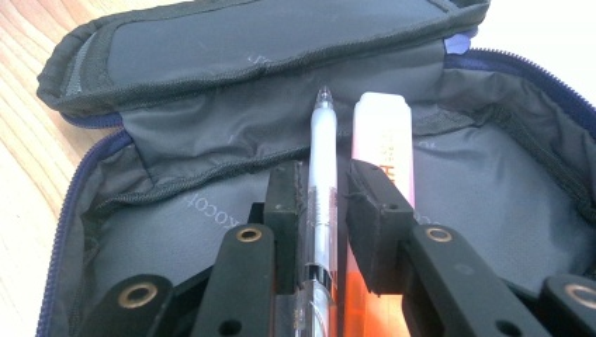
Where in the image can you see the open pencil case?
(175, 211)

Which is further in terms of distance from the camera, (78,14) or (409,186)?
(78,14)

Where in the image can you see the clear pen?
[324,132]

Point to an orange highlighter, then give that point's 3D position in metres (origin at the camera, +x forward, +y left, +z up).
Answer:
[380, 132], at (0.129, -0.035, 0.015)

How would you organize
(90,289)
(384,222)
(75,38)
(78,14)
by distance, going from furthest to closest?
(78,14)
(75,38)
(90,289)
(384,222)

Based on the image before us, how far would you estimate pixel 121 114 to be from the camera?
12.7cm

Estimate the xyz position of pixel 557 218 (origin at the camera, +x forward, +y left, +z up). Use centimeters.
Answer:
(13.0, -11.1, -2.2)

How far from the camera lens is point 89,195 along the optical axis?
0.11 metres

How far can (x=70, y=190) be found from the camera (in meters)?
0.10

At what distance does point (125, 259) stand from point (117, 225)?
1.5 centimetres

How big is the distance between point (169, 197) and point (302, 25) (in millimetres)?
106

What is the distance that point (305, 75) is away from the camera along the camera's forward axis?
0.465 ft

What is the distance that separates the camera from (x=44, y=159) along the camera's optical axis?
0.15 m

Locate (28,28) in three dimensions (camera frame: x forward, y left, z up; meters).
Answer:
(0.194, 0.171, 0.089)

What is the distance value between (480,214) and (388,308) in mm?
77

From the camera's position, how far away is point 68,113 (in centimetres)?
12.9

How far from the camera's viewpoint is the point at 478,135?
156 millimetres

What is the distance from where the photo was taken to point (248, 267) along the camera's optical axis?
0.196ft

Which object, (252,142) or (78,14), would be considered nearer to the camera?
(252,142)

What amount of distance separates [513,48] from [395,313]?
206mm
